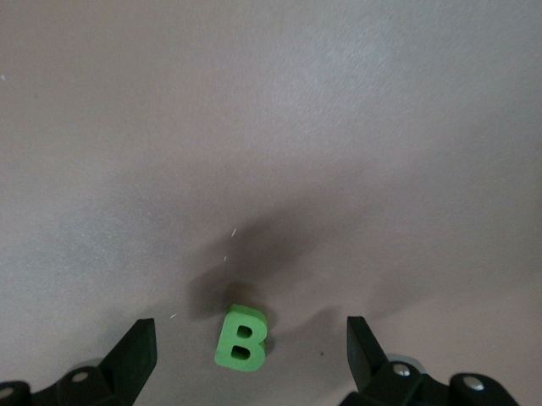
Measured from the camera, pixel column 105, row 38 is 147 millimetres away.
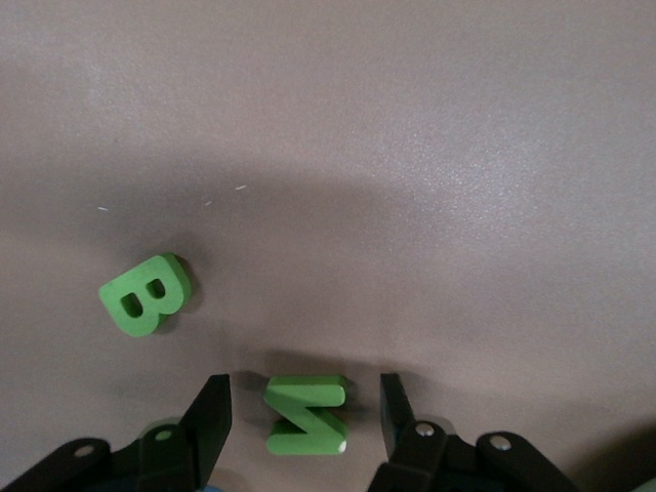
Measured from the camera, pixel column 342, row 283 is 153 millimetres away.
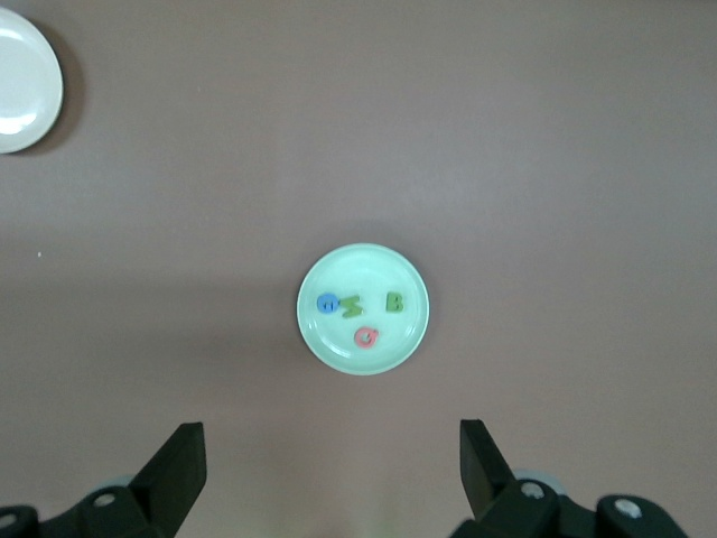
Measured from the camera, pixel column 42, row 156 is 650 millimetres away.
